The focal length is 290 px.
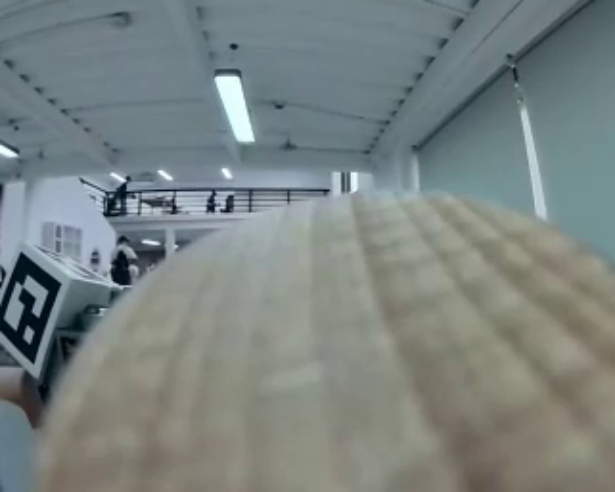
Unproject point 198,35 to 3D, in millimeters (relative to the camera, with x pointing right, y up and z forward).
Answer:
(-905, 1500, 1918)

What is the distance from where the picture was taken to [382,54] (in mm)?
2129

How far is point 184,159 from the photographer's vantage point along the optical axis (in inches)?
167.92

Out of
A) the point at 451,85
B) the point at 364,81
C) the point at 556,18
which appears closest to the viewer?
the point at 556,18

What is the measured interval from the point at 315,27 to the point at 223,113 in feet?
4.541

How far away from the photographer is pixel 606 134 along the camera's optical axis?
81.8 cm

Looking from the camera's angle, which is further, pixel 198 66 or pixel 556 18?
pixel 198 66

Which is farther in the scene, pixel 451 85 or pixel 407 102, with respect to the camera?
pixel 407 102

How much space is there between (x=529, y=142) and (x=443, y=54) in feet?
3.676

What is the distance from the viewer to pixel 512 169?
1.583 m

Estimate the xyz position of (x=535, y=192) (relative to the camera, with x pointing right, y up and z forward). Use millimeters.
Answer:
(1380, 350, 1372)

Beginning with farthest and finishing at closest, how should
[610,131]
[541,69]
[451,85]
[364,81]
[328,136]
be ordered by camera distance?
[328,136]
[364,81]
[451,85]
[541,69]
[610,131]

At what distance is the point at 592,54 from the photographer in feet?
2.636

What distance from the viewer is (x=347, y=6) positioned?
166.6cm

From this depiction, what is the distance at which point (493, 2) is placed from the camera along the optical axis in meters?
1.229

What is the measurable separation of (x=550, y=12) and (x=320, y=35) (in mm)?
1645

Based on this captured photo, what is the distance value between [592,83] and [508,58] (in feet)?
2.545

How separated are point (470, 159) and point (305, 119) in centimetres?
207.2

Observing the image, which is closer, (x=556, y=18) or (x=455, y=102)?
(x=556, y=18)

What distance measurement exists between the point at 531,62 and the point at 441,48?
0.851 meters

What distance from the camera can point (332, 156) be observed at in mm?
4289

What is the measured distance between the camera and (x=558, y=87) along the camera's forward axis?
1.080 meters

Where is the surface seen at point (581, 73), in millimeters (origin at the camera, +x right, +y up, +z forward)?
(1356, 967, 904)
